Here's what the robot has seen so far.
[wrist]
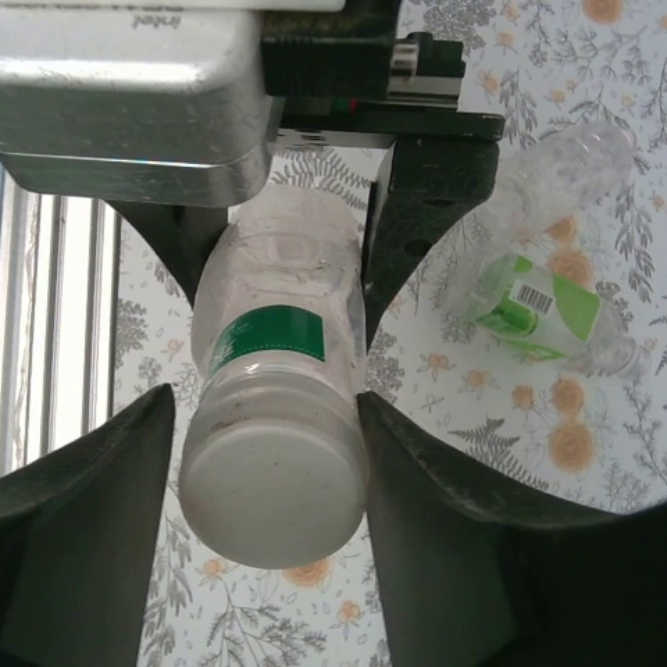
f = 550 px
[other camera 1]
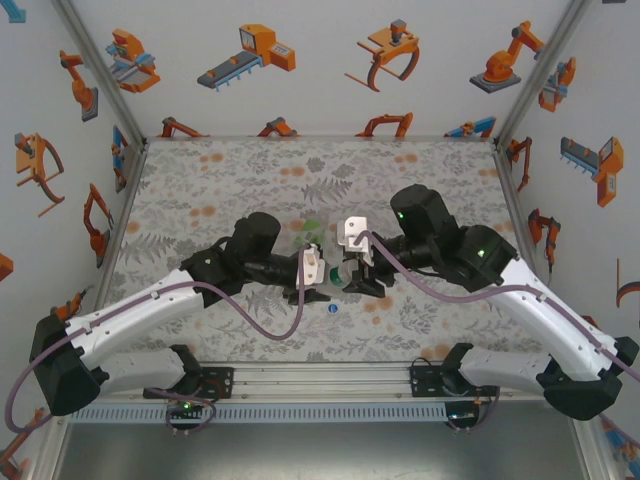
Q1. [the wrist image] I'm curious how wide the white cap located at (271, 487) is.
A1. 4 cm

